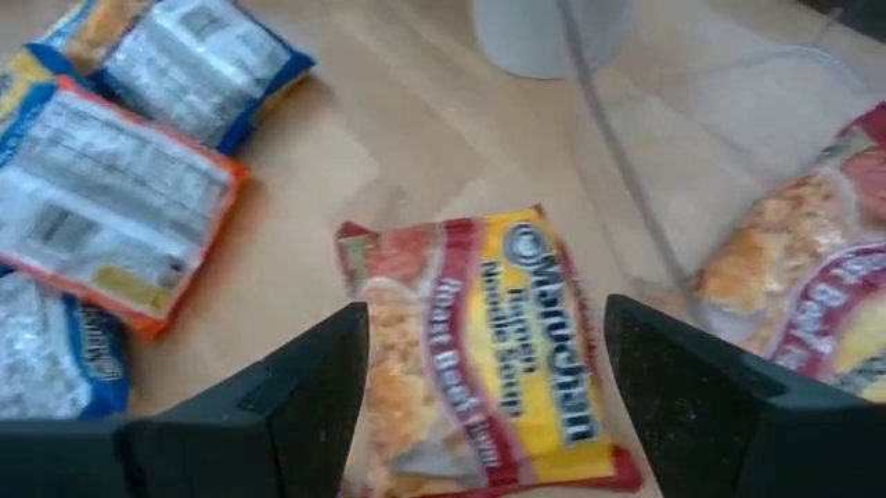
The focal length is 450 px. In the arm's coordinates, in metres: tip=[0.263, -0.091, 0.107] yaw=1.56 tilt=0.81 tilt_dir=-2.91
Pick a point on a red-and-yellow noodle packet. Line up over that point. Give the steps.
Red-and-yellow noodle packet: at (483, 345)
Where the gripper would land: (515, 376)
Offset right in the picture ≈ -0.012 m
Offset up in the picture ≈ 0.013 m
Picture right, in the arm's axes = (cos(yaw), sin(yaw)) = (cos(1.56), sin(1.56)) = (0.011, 1.000)
Picture up, in the arm's axes = (-sin(yaw), cos(yaw)) = (-1.000, 0.011)
Move = offset right × picture right + offset up × picture up = -0.012 × (0.011, 1.000) + 0.013 × (-1.000, 0.011) = (-0.013, -0.012) m
Goal = tip + move = (0.263, -0.091) + (-0.013, -0.012) = (0.250, -0.103) m
Distance to move = √((-0.013)² + (-0.012)²) = 0.018 m
Lined up before the move (within 0.02 m)? 0.018 < 0.02, so yes
